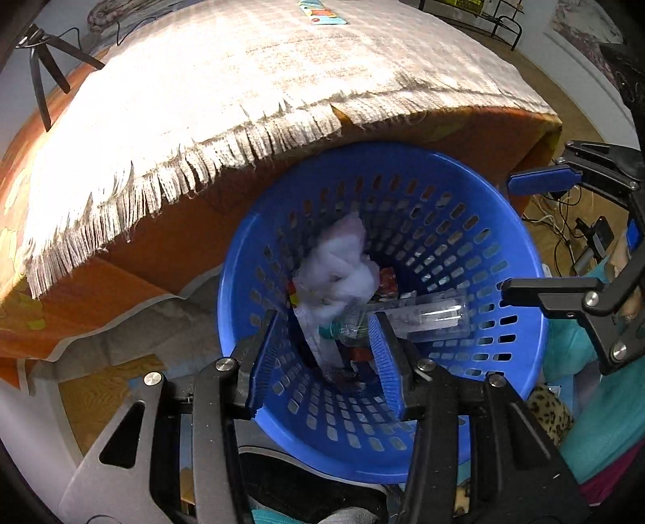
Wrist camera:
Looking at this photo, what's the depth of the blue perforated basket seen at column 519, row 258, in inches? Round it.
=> Around 7 inches
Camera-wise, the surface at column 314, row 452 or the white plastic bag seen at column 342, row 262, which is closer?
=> The surface at column 314, row 452
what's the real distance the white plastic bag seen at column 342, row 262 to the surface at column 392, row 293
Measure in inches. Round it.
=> Around 5 inches
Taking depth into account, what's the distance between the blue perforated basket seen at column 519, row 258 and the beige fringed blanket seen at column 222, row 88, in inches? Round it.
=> Around 11 inches
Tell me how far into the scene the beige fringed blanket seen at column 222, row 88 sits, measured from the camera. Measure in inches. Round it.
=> Around 5 inches
